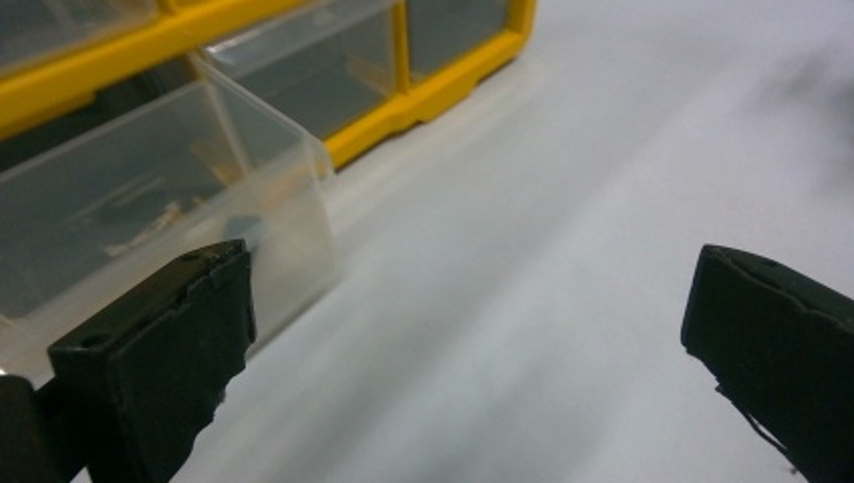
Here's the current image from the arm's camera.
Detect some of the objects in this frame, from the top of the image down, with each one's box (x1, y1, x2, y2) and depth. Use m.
1. yellow storage cabinet: [0, 0, 536, 167], 0.259 m
2. clear plastic drawer: [203, 0, 395, 139], 0.240 m
3. clear plastic drawer: [0, 72, 334, 384], 0.188 m

